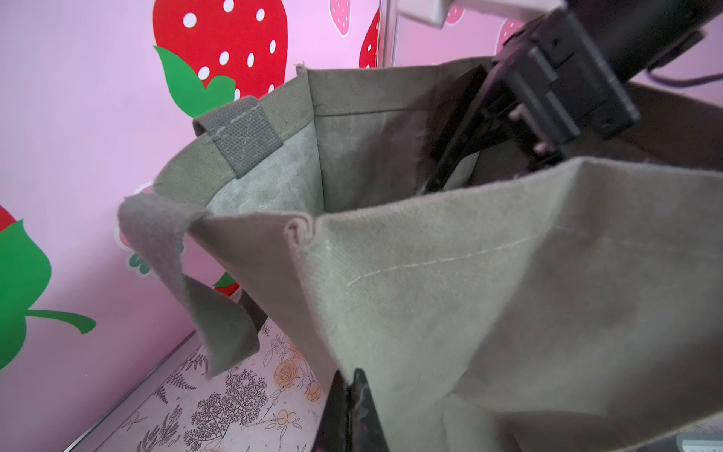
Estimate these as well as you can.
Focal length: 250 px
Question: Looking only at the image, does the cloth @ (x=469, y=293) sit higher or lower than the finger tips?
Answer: In the image, the cloth @ (x=469, y=293) appears higher than the finger tips.

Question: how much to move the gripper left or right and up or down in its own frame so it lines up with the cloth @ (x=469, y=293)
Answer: To line the gripper up with the cloth @ (x=469, y=293) in its own frame, it should move 0.048m right and 0.020m up.

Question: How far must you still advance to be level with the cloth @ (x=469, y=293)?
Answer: The approach depth from the fingertips to the cloth @ (x=469, y=293) is about 0.020m.

